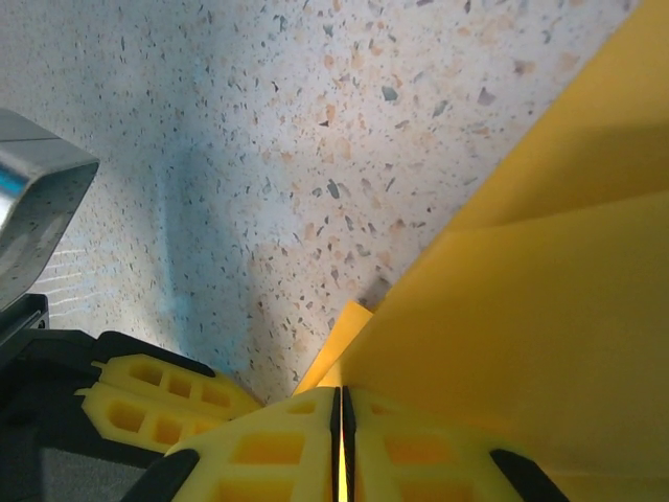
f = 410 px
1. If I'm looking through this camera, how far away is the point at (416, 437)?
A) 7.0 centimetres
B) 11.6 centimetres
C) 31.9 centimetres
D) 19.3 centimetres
A) 7.0 centimetres
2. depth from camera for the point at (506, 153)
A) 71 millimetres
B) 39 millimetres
A) 71 millimetres
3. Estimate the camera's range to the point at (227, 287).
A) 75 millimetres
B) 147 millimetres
B) 147 millimetres
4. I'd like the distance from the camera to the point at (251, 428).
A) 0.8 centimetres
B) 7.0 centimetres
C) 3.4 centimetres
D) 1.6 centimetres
B) 7.0 centimetres
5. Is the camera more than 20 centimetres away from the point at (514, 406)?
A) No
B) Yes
A) No
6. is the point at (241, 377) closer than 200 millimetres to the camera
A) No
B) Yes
B) Yes
